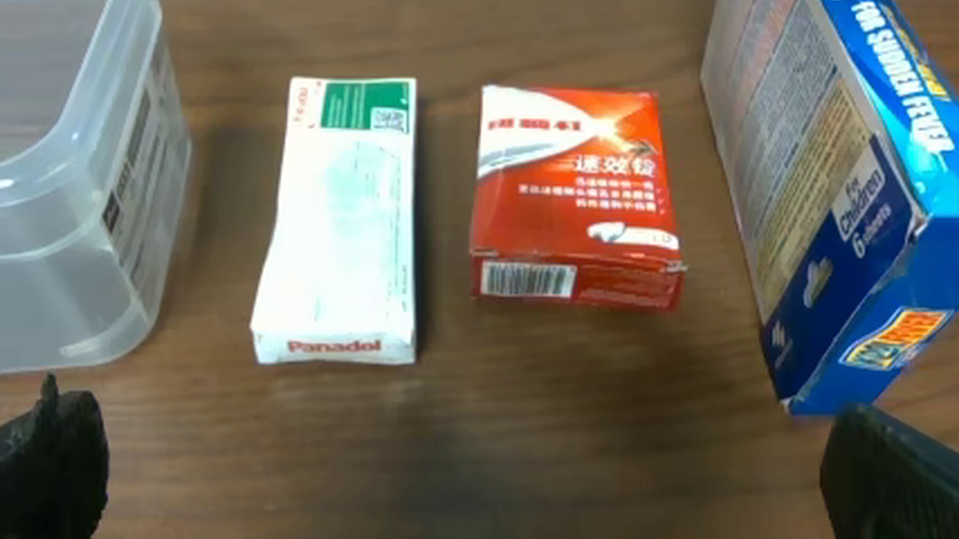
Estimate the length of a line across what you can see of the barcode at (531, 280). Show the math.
Actual size ≈ 2.9 cm
Edge pixels: (484, 278), (571, 282)
Apparent size = √((571 - 484)² + (282 - 278)²) = 87 px
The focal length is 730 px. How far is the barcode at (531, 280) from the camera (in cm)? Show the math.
Depth = focal length · actual size / apparent size = 730 · 2.9 / 87 = 24.3 cm
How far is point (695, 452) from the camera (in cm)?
22.2
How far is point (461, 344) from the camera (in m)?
0.24
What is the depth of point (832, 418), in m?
0.23
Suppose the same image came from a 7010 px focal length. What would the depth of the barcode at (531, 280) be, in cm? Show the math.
Depth = focal length · actual size / apparent size = 7010 · 2.9 / 87 = 233.7 cm
